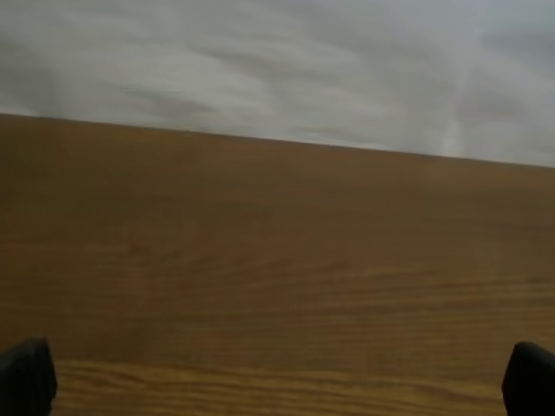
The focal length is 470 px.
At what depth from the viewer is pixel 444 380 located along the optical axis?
32.0 centimetres

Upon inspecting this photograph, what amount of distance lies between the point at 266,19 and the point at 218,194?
0.736ft

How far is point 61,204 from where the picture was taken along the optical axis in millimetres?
445

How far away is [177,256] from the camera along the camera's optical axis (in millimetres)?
399

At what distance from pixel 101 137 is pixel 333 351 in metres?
0.402

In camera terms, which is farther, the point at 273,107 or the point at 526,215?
the point at 273,107

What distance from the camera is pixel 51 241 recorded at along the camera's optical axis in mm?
394

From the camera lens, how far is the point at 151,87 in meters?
0.590

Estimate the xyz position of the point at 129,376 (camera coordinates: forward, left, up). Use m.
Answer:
(0.294, 0.093, -0.105)

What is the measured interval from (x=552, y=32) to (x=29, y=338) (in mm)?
642

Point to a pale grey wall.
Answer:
(255, 23)

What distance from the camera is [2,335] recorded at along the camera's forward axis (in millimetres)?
307

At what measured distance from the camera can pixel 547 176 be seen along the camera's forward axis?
0.636 metres

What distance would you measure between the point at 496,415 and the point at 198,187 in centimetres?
33.9

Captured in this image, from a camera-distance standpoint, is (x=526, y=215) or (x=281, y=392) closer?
(x=281, y=392)

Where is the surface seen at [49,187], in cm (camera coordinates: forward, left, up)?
(46.8, 22.9, 2.1)

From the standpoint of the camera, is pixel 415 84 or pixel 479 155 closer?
pixel 415 84

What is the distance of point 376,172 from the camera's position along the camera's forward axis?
584 mm
